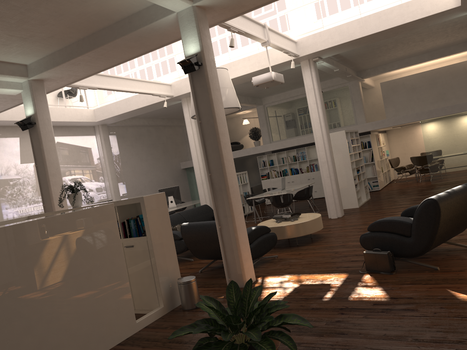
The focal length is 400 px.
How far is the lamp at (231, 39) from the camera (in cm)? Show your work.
Edge pixels: (230, 30), (230, 48)
Physical size ≈ 36.2 cm
Apparent size = 48 - 30 = 18 px
Depth = focal length · physical size / apparent size = 400 · 36.2 / 18 = 804.4 cm
